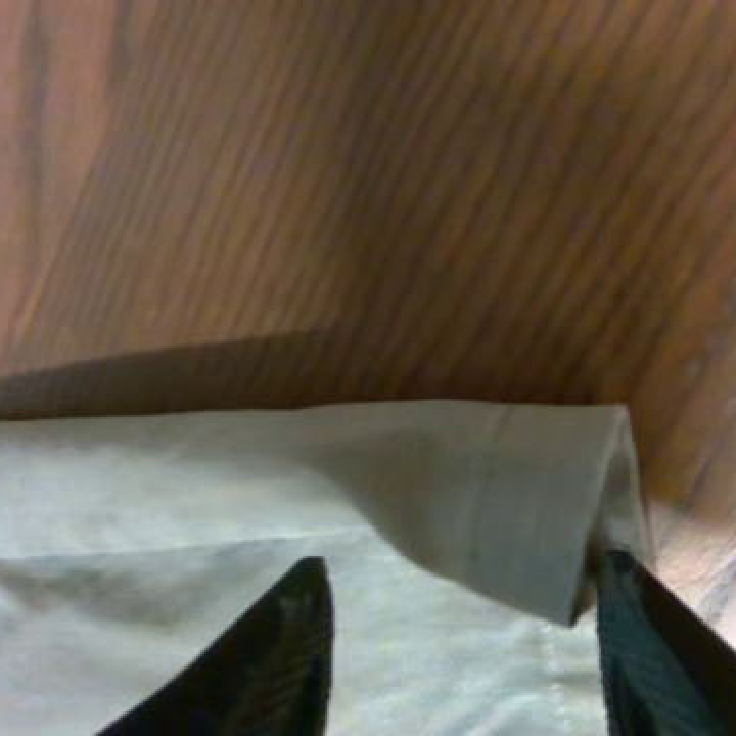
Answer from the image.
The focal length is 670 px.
[INFO] the fabric at (46, 553) offset from gripper (L/R): 0.10 m to the left
[INFO] end effector to the fabric at (46, 553) axial: 0.06 m
